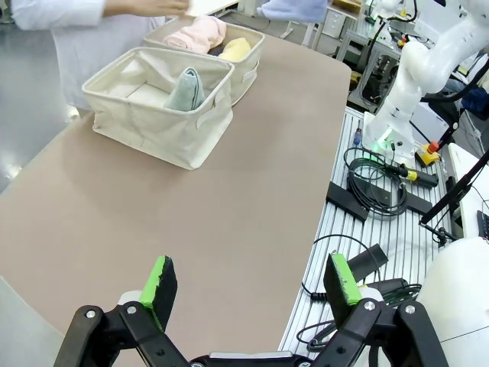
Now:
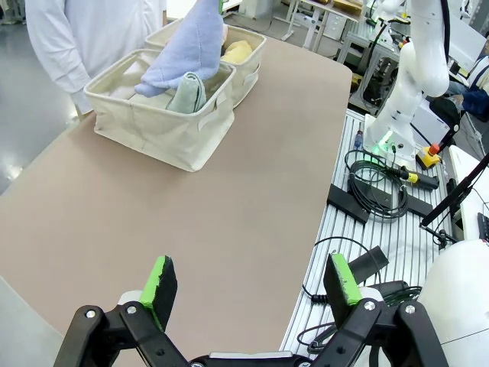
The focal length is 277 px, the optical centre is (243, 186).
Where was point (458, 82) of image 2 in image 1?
[458, 80]
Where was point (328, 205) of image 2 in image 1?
[328, 202]
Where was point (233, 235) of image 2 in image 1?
[232, 233]
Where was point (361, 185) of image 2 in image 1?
[360, 183]
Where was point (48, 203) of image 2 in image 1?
[47, 202]
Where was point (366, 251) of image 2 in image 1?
[365, 249]
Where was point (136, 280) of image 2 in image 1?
[136, 280]
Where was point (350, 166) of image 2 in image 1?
[349, 163]
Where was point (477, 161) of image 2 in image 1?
[476, 159]
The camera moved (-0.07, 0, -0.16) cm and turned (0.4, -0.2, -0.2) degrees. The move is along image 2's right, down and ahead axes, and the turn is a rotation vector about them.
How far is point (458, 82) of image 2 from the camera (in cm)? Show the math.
Match in image 1: (458, 80)
Lens distortion: too large to triangulate
Estimated depth ~ 175.8 cm
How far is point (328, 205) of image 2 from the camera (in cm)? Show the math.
Match in image 1: (328, 202)
Lens distortion: small
Corrected for the turn = (328, 202) rotated by (-0.4, 0.2, 0.2) degrees = (329, 204)
Parallax in x = 329 - 328 = 1 px, too small to triangulate
Estimated depth ~ 74.0 cm
